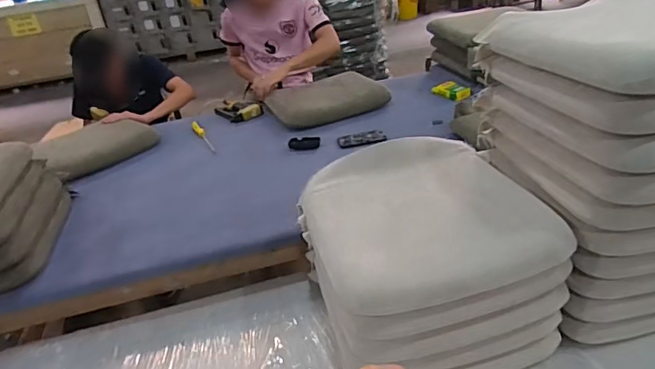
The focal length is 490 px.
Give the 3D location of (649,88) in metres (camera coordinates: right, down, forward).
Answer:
(0.452, -0.135, 0.682)

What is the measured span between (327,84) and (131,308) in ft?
4.209

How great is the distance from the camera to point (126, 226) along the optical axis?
1392 millimetres

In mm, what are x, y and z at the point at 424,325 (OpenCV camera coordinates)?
(167, 243, 839)

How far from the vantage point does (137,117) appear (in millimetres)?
1975

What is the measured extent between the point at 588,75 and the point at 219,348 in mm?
936

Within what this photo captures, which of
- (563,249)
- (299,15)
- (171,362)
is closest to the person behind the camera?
(563,249)

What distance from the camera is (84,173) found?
1695mm

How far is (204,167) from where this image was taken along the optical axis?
166.3 centimetres

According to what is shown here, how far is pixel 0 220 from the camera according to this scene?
1119 mm

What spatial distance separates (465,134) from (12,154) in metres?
1.340

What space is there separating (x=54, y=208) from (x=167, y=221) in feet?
1.051

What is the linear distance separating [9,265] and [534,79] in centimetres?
123.6

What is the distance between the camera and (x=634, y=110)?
698 millimetres

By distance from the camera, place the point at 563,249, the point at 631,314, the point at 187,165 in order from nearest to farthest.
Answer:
the point at 563,249, the point at 631,314, the point at 187,165

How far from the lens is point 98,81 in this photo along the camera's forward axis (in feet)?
6.982

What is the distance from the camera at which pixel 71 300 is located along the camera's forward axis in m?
1.300

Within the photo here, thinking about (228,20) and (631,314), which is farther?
(228,20)

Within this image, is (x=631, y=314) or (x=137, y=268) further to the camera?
(x=137, y=268)

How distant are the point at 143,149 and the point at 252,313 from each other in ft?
2.847

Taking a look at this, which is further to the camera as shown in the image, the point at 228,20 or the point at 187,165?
the point at 228,20

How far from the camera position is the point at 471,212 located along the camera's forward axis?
92.2 cm

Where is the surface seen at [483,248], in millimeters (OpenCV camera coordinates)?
(262, 107, 815)
